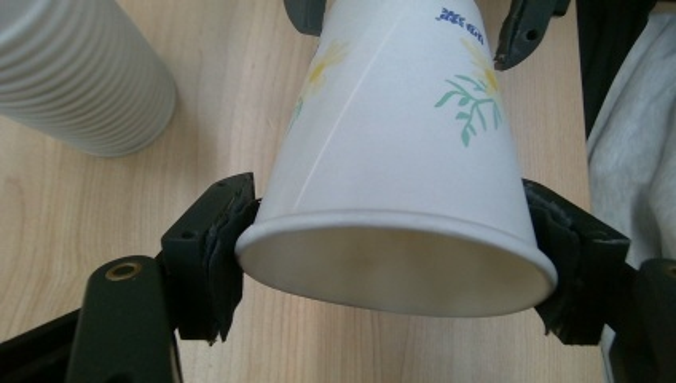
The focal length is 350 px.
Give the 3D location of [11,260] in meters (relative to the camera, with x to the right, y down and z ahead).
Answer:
(-0.180, 0.038, 0.189)

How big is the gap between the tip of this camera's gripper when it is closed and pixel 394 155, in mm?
56

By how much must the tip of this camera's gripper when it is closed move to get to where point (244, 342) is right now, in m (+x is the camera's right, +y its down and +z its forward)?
(-0.061, 0.076, 0.077)

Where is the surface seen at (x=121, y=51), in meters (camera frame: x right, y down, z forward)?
(-0.096, -0.062, 0.152)

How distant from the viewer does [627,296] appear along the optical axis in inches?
2.57

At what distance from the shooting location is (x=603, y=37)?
0.271 m

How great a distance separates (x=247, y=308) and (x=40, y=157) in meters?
0.150

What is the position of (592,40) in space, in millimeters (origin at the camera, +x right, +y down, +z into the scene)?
(199, -118, 269)

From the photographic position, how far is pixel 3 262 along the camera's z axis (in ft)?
0.620

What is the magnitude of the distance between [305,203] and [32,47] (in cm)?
12.2

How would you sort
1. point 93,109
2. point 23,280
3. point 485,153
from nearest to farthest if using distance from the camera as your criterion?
point 485,153 → point 93,109 → point 23,280

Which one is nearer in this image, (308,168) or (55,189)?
(308,168)

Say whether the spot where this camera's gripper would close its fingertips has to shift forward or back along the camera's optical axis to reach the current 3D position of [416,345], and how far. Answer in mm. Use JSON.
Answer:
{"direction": "forward", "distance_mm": 83}

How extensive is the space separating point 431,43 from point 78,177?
214mm

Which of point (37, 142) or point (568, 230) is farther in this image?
point (37, 142)

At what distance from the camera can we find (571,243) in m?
0.067

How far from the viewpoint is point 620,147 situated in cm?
24.3

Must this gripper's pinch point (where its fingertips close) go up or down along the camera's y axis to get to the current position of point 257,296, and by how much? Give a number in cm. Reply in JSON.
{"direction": "down", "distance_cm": 5.1}

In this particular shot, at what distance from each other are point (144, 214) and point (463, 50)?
191 millimetres

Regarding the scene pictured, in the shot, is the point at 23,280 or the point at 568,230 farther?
the point at 23,280

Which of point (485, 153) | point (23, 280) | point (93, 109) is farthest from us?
point (23, 280)

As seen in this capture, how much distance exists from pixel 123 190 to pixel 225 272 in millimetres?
158

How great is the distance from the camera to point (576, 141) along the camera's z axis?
0.227 m

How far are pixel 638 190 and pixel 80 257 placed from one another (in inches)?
13.78

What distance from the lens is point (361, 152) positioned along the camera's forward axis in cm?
6.1

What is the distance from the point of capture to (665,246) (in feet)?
0.682

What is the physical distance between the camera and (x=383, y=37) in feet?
0.240
